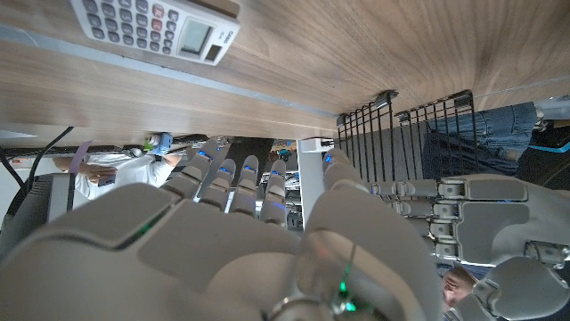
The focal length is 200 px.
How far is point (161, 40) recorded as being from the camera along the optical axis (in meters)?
0.14

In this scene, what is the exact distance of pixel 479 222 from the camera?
205 millimetres

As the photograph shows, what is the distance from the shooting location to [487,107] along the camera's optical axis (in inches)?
19.85

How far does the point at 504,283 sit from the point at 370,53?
23.3 centimetres

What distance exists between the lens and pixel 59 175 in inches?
12.56

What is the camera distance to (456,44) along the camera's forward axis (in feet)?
0.64

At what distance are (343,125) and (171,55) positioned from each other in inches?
13.65

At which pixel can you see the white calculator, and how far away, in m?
[157,26], 0.125 m

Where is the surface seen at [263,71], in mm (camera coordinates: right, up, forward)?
(-19, 93, 211)

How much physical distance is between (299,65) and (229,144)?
74.6cm

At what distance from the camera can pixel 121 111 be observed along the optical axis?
0.29m

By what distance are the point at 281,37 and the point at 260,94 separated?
0.12 metres

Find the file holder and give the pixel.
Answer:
(419, 134)

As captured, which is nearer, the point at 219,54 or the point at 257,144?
the point at 219,54

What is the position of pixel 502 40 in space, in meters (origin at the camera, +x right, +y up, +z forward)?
(0.221, 0.115, 0.197)

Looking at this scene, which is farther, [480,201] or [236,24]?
[480,201]

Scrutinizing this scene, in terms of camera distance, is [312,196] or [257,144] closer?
[257,144]

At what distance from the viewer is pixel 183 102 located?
0.28 meters

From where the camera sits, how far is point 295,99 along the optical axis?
30.6 cm
